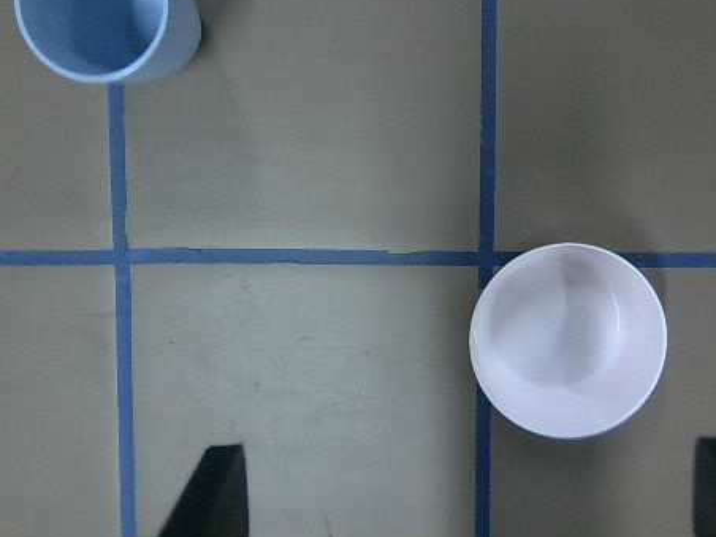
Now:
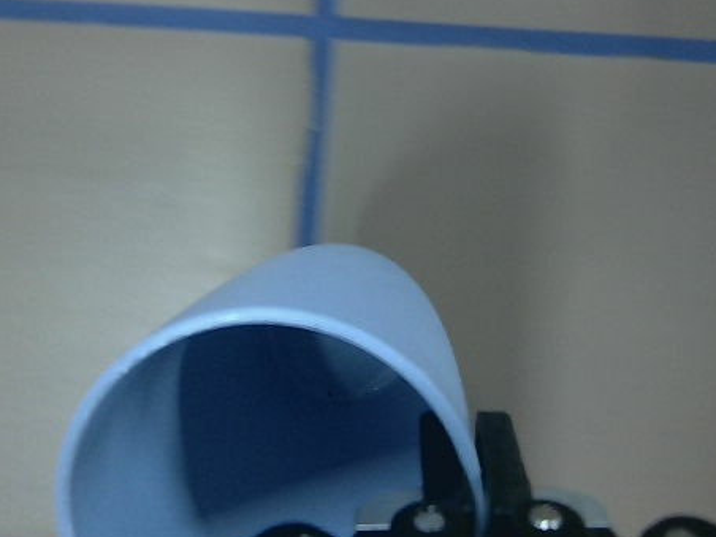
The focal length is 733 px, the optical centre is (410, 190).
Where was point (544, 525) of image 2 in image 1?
on the gripper
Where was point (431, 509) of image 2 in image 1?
on the gripper
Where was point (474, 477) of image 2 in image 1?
on the gripper
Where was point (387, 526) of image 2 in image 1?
on the gripper
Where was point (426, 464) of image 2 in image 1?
on the gripper
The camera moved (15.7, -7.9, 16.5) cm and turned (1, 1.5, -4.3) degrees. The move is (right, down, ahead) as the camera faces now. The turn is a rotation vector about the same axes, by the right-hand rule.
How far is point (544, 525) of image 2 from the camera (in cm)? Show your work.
Same point in image 1: it moves with the camera, so can't triangulate
Depth by eye ≈ 11.1 cm
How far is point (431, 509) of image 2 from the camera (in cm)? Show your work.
Same point in image 1: it moves with the camera, so can't triangulate
Depth by eye ≈ 11.6 cm
